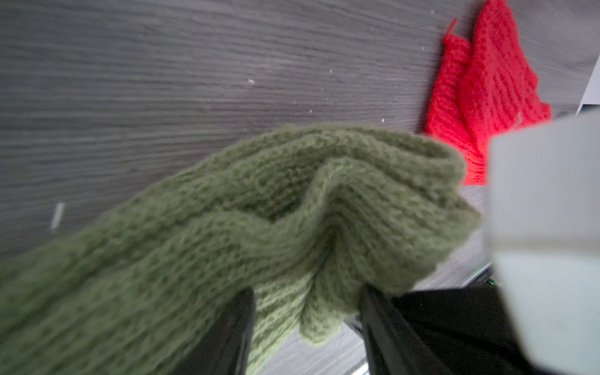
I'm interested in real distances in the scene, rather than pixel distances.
the spot at pixel 507,12 to the spot at pixel 354,286 straight line	223 mm
the spot at pixel 184,137 depth	80 mm
camera depth of the spot at pixel 316,103	104 mm
3D distance between the spot at pixel 316,103 and the spot at pixel 184,137	61 mm
closest to lens, the spot at pixel 194,112 or the spot at pixel 507,12	the spot at pixel 194,112
shallower of the spot at pixel 354,286 and the spot at pixel 398,346	the spot at pixel 398,346
